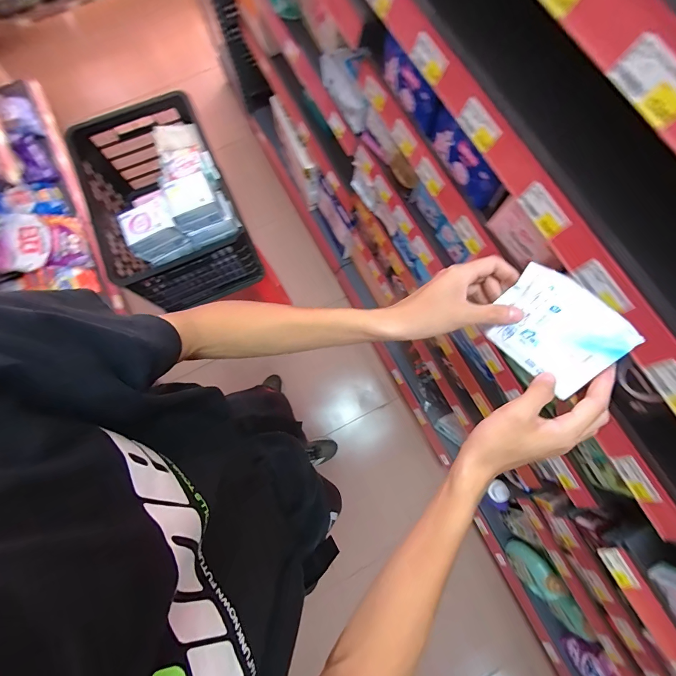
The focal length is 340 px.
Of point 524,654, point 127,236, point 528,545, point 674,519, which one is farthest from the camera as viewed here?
point 524,654

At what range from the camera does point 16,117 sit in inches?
62.92

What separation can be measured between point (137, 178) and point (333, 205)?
67.3 cm

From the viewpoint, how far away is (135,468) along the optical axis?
0.237m

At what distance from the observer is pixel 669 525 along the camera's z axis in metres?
0.439

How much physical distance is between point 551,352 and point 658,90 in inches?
8.26

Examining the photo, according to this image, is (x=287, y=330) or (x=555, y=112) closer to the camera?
(x=287, y=330)

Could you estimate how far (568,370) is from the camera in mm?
315

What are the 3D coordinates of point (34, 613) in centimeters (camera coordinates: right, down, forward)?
(-13.8, 12.5, 15.3)

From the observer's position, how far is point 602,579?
0.692 meters

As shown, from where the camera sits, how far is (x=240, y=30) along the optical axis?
1307 mm

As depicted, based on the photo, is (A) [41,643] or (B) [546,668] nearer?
(A) [41,643]

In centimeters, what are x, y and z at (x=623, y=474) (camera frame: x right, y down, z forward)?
(40.5, 19.4, 47.9)

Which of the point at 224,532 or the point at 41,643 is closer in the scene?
the point at 41,643

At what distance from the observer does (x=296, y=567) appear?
38.8cm

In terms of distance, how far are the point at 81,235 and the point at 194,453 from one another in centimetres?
162.6

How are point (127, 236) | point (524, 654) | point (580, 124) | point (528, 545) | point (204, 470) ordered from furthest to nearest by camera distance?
point (524, 654), point (528, 545), point (127, 236), point (580, 124), point (204, 470)

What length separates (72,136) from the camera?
3.087ft

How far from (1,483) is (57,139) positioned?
226.8 centimetres

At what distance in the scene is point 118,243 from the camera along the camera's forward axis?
3.093 ft

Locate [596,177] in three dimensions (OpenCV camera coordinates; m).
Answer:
(0.384, -0.238, 0.501)

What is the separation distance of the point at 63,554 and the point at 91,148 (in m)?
1.208

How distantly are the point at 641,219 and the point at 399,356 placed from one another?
89.7 centimetres
